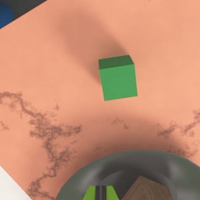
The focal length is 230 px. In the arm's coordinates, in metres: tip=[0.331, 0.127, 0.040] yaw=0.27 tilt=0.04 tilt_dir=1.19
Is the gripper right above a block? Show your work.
Block: at (118, 77)
Where the gripper would land: (97, 93)
Offset right in the image ~ 0.016 m
Offset up in the image ~ 0.028 m
Image right, in the arm's axes = (cos(yaw), sin(yaw)) = (cos(0.27), sin(0.27)) = (0.964, 0.267)
Image up, in the arm's axes = (-sin(yaw), cos(yaw)) = (-0.267, 0.964)
Move = offset right * image right + offset up * image up = 0.016 * (0.964, 0.267) + 0.028 * (-0.267, 0.964) = (0.008, 0.031) m
New position = tip + move = (0.331, 0.127) + (0.008, 0.031) = (0.339, 0.158) m
Length of the move = sqrt(0.008**2 + 0.031**2) = 0.032 m
Lined up (within 0.02 m)? 0.032 >= 0.02, so no
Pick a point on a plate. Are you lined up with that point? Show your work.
Plate: at (150, 166)
Where the gripper would land: (97, 93)
Offset right in the image ~ 0.057 m
Offset up in the image ~ -0.084 m
Image right, in the arm's axes = (cos(yaw), sin(yaw)) = (cos(0.27), sin(0.27)) = (0.964, 0.267)
Image up, in the arm's axes = (-sin(yaw), cos(yaw)) = (-0.267, 0.964)
Move = offset right * image right + offset up * image up = 0.057 * (0.964, 0.267) + (-0.084) * (-0.267, 0.964) = (0.077, -0.066) m
New position = tip + move = (0.331, 0.127) + (0.077, -0.066) = (0.408, 0.061) m
Length of the move = sqrt(0.077**2 + (-0.066)**2) = 0.101 m
Lined up (within 0.02 m)? 0.101 >= 0.02, so no
